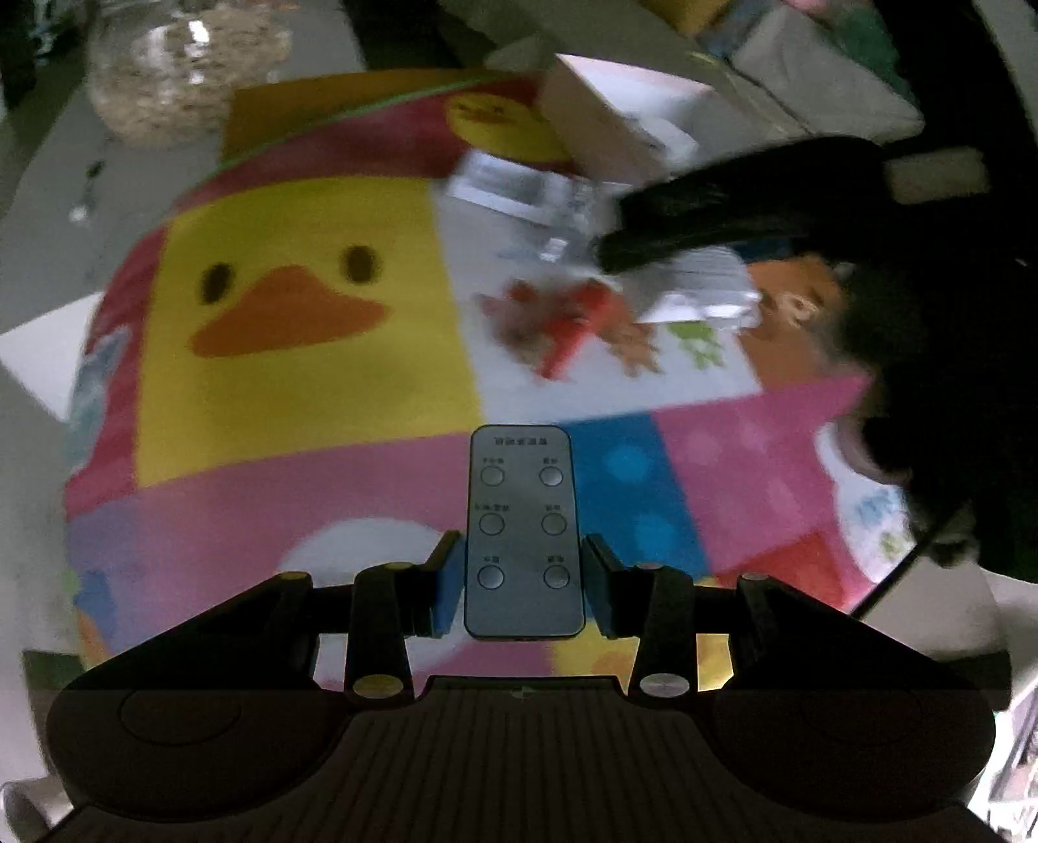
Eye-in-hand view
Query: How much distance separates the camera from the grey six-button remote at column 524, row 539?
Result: Roughly 12.9 cm.
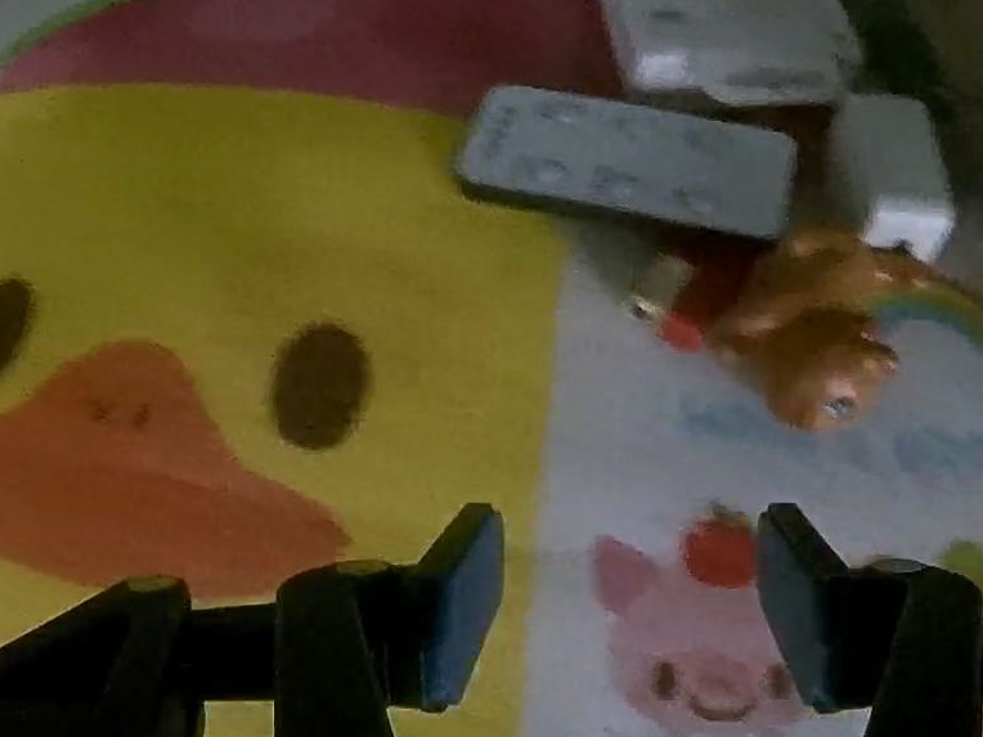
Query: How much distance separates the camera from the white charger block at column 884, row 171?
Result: Roughly 23.3 cm.
